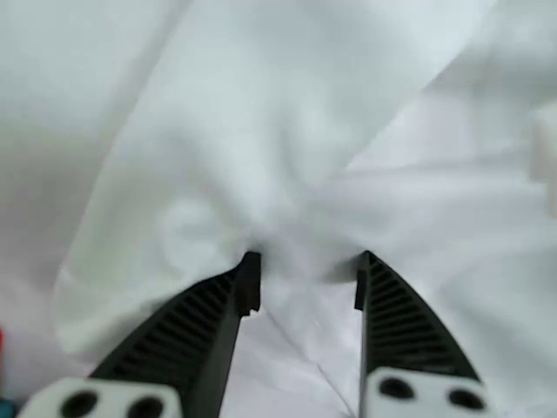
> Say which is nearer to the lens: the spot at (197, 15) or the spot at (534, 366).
The spot at (197, 15).
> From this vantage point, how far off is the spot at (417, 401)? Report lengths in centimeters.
~8.3 cm.
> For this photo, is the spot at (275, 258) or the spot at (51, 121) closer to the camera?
The spot at (51, 121).
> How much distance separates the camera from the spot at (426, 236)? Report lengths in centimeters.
~12.2 cm.
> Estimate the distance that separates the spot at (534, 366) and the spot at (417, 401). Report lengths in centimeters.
~11.1 cm.
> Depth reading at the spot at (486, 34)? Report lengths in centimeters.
~9.3 cm.
